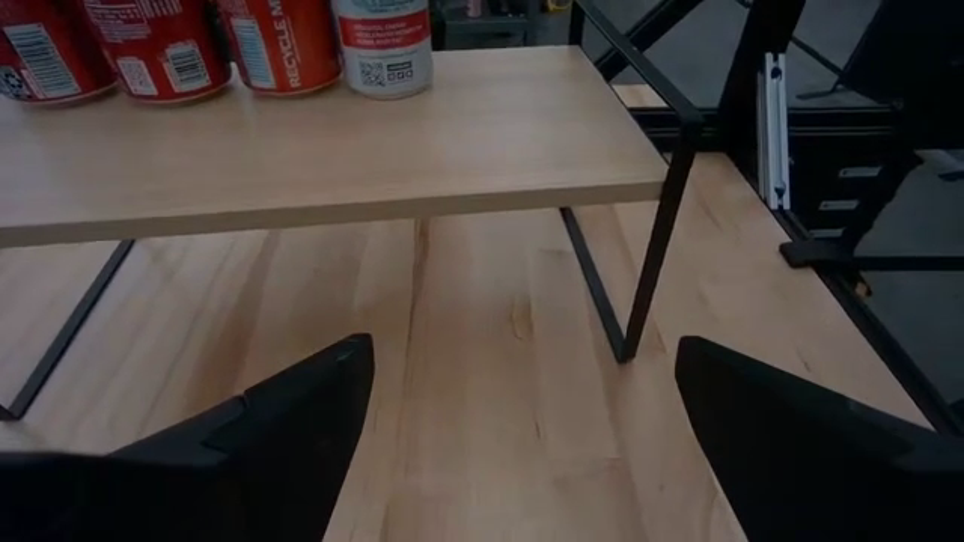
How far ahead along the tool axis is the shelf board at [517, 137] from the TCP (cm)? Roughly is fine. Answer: 19 centimeters
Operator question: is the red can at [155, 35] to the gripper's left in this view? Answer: Yep
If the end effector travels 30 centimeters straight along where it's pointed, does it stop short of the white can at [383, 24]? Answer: Nope
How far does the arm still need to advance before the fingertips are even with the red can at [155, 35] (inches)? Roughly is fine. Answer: 8 inches
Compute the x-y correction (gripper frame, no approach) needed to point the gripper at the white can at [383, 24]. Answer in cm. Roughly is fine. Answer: Left 7 centimeters, up 10 centimeters
